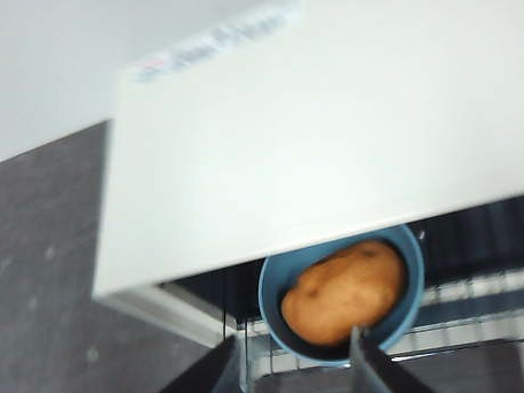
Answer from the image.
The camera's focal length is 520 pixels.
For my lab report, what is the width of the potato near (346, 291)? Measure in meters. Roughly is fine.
0.05 meters
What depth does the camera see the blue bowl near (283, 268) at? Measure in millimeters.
Depth: 379 millimeters.
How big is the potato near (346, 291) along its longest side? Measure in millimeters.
91 millimeters, roughly.
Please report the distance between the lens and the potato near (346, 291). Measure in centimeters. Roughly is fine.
Maybe 35 centimeters.
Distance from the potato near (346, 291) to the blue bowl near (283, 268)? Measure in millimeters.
About 57 millimeters, straight-line.
